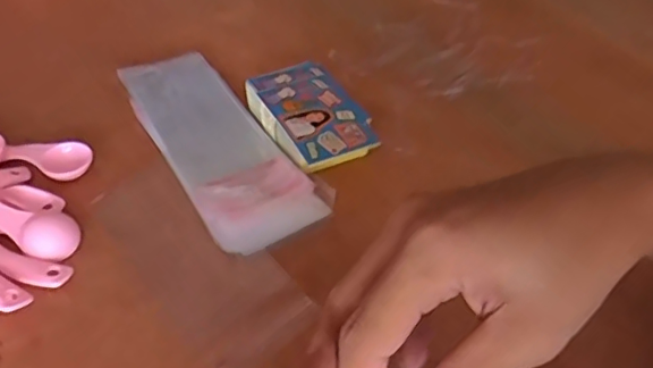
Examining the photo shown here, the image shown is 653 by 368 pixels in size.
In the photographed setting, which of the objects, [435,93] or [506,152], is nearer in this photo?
[506,152]

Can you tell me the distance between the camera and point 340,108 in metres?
0.493

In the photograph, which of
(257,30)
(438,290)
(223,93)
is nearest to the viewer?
(438,290)

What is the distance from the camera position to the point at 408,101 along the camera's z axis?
1.853 ft

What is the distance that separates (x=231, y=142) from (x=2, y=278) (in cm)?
19.2

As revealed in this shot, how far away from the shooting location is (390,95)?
57.0 centimetres

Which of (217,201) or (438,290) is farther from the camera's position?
(217,201)

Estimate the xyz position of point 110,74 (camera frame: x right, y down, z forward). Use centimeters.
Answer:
(-19.4, -9.8, 57.5)

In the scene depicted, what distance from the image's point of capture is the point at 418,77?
1.938 feet

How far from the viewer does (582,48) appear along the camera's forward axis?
0.643 metres

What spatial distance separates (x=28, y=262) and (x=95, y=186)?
0.086m

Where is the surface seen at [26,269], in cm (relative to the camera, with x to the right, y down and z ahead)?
(-18.7, 5.3, 39.9)

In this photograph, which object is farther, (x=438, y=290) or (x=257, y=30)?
(x=257, y=30)

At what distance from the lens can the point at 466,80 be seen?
22.94 inches

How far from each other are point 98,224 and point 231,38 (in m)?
0.268

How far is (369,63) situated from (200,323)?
321mm

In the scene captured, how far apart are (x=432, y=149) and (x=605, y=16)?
0.321 m

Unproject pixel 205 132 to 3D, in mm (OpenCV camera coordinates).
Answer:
(-97, -41, 513)

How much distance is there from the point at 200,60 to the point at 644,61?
0.433m

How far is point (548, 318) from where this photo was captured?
8.81 inches

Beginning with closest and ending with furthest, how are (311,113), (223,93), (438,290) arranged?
(438,290), (311,113), (223,93)

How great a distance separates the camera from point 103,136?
0.511 metres

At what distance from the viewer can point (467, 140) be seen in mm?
532
